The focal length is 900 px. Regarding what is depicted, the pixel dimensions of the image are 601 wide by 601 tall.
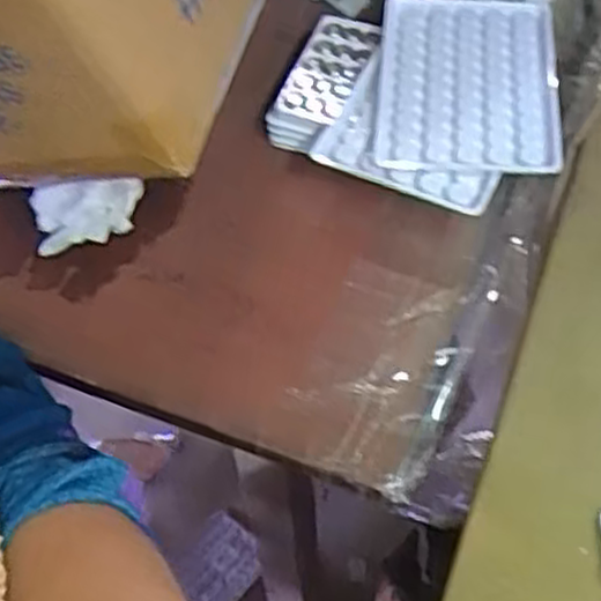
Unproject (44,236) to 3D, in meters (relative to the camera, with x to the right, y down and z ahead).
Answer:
(-0.131, -0.033, 0.472)

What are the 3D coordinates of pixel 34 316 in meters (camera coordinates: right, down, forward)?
(-0.130, 0.007, 0.455)

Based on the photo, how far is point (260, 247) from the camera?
1.526 feet

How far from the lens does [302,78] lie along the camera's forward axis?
50.2 centimetres

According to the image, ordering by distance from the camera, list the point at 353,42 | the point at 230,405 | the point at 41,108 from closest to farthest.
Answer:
1. the point at 41,108
2. the point at 230,405
3. the point at 353,42

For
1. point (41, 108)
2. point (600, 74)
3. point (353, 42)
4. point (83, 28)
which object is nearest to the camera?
point (83, 28)

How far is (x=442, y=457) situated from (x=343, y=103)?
204mm

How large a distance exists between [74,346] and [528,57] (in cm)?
28.4

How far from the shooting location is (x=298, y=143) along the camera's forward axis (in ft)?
1.630

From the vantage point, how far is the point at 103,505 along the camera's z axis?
1.077 ft

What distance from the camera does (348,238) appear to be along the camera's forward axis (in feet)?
1.543

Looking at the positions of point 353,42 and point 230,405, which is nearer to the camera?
point 230,405

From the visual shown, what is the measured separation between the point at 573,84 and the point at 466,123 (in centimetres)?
7.2

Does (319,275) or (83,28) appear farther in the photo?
(319,275)

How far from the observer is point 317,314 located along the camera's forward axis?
1.462 feet

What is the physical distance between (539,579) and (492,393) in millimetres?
99

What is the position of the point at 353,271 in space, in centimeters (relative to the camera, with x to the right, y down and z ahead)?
(2.7, -1.5, 45.8)

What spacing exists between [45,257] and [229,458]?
9.20 inches

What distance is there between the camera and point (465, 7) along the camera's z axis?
19.96 inches

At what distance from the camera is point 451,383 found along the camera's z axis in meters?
0.417

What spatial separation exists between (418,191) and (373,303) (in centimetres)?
6.1

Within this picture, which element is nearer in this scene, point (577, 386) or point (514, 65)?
point (577, 386)

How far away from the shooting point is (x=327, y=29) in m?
0.518
